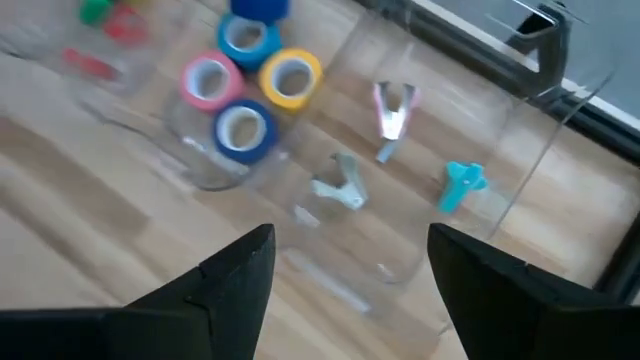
Q: depth from camera for the staple removers at pixel (389, 113)
(Unit: cm) No need to be exact.
A: 32 cm
Q: Taking 57 cm as the threshold, is the surface at (55, 109) beyond it from the camera? Return a boolean.
A: false
Q: How far away from the viewer does the surface at (502, 22) sit in cm? No need to be exact.
A: 34 cm
Q: what is distance of the surface at (329, 149) to the camera
(Unit: cm) No need to be exact.
A: 34 cm
Q: How far away does the surface at (510, 226) sit from the point where this was shot in cm? No need to be exact.
A: 32 cm
